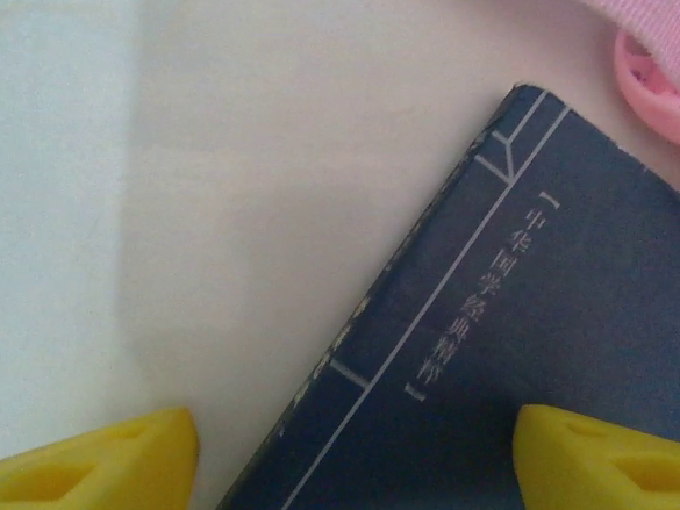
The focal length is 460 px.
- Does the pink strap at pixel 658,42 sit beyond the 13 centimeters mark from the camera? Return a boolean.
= False
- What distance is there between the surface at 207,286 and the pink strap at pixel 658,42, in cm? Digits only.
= 10.3
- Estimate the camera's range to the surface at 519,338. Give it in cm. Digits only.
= 9.0
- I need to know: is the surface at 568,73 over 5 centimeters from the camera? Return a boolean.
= True
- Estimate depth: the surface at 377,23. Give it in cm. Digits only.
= 9.1
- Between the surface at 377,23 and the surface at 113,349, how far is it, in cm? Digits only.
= 8.4
